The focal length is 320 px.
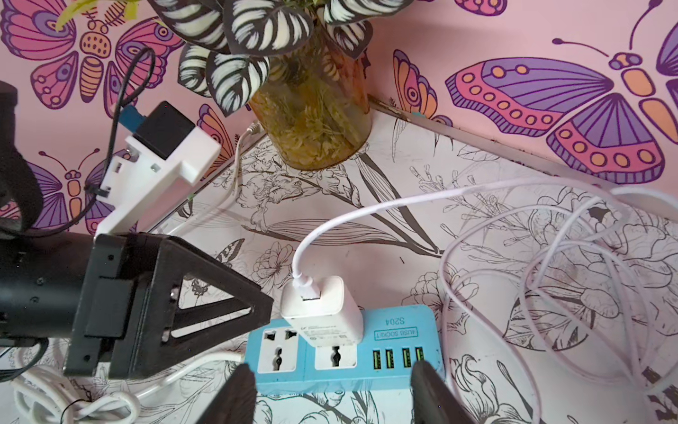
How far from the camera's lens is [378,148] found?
0.418 m

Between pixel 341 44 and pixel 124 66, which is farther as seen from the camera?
pixel 124 66

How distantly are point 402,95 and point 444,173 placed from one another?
0.516ft

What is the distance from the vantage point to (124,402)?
30.6cm

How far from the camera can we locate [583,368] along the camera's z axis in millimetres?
230

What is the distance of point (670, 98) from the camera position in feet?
0.817

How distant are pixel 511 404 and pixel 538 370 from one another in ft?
0.101

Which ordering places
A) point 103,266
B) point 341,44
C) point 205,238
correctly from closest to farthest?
point 103,266 → point 341,44 → point 205,238

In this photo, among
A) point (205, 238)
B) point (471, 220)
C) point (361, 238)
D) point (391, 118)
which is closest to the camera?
point (471, 220)

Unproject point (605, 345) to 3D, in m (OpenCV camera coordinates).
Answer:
(0.184, 0.085, 0.228)

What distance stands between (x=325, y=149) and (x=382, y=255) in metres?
0.157

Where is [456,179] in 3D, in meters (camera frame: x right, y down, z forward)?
(0.129, -0.034, 0.353)

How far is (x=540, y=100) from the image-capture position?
1.057 feet

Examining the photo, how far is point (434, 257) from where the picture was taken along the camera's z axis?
0.309 metres

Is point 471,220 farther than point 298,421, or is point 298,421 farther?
point 471,220

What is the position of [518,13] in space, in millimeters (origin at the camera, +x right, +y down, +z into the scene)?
(162, -168, 287)

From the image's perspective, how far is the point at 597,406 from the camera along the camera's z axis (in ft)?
0.710

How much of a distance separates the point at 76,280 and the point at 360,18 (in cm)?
22.1

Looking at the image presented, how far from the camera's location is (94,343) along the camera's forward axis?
0.153 metres

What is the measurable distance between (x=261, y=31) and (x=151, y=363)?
0.185 metres

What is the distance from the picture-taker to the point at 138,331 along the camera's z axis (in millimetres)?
166

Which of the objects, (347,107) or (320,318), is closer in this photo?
(320,318)

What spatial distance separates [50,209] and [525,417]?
579 mm
